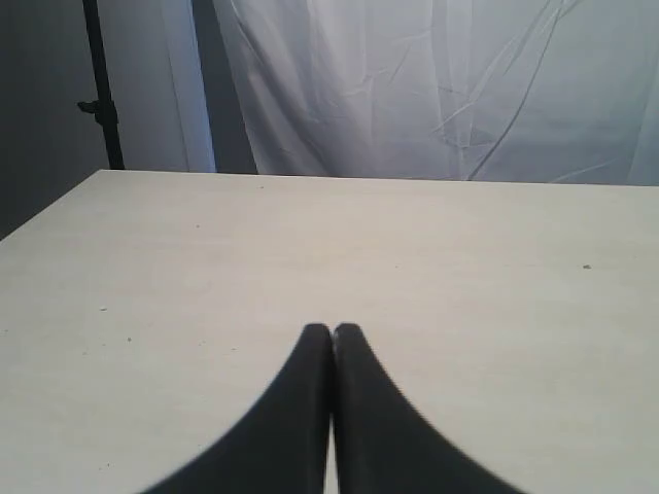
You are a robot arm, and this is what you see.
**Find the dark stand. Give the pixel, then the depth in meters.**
column 102, row 92, 0.757 m

